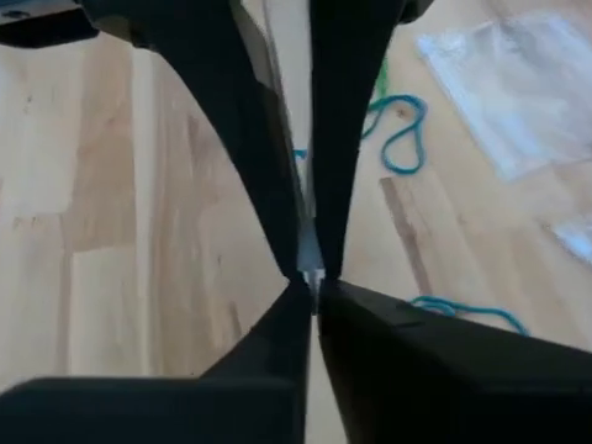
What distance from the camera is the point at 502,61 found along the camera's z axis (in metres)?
0.36

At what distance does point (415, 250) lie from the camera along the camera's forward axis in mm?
273

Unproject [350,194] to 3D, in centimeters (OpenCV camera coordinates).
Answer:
(1.3, -0.7, 9.8)

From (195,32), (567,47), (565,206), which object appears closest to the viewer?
(195,32)

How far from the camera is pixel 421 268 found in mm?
268

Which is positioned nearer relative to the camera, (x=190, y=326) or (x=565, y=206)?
(x=190, y=326)

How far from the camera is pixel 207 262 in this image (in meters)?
0.27

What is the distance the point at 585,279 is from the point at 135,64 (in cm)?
38.7

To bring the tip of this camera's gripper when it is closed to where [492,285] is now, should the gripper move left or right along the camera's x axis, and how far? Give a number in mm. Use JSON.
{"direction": "right", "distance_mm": 122}

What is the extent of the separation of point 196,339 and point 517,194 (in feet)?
0.81

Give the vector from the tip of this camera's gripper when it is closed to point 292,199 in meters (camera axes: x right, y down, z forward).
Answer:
(-0.005, -0.025, -0.009)

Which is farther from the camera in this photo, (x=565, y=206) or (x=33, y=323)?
(x=565, y=206)

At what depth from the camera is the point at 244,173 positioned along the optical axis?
9.7 cm

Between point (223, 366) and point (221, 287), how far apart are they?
200 mm

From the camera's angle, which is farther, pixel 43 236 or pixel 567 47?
pixel 567 47

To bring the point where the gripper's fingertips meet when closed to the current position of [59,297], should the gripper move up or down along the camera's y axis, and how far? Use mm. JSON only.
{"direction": "down", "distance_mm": 30}

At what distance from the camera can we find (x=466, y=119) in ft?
1.08

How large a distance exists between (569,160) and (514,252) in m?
0.10

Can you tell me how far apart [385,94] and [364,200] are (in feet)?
0.35

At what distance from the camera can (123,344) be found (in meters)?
0.24

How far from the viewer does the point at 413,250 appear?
0.27 metres

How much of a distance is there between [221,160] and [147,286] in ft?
0.36

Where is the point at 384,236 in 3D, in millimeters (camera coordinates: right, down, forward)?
(60, 10, 278)

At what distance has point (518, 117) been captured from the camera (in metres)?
0.33

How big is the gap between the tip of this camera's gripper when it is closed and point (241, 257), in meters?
0.16

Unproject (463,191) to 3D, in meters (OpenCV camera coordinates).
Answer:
(0.121, -0.022, 0.297)

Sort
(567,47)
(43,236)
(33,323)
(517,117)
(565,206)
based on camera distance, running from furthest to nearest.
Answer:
(567,47) → (517,117) → (565,206) → (43,236) → (33,323)
